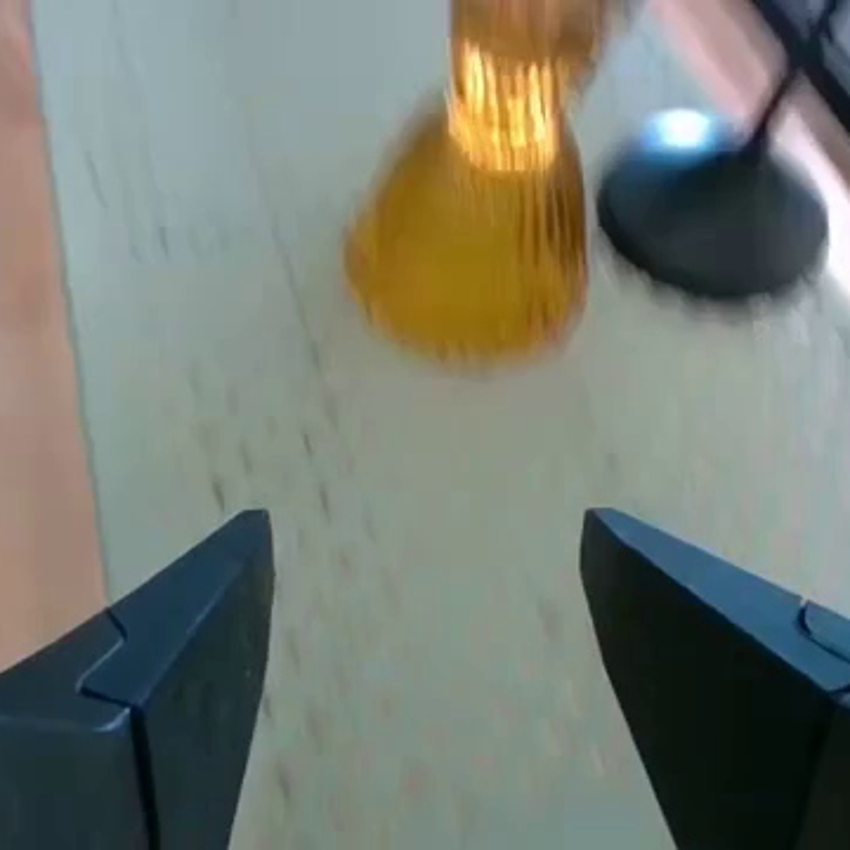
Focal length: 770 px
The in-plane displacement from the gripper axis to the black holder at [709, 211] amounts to 8.3 cm right and 3.6 cm up.
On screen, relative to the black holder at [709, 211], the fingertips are lower.
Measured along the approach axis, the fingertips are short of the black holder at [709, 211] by 12.6 cm.
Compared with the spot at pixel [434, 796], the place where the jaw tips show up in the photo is higher.
